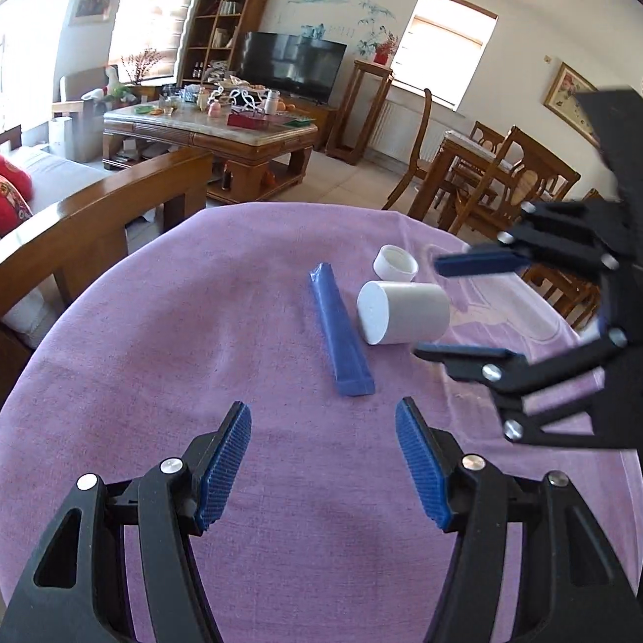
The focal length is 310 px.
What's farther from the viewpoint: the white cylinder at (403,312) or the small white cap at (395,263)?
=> Farther: the small white cap
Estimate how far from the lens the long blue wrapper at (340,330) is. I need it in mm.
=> 184 millimeters from the camera.
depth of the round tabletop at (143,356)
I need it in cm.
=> 14 centimeters or so.
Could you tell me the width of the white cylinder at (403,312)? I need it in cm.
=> About 4 centimeters across.
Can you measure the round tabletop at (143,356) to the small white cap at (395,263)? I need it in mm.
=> Approximately 200 millimeters.
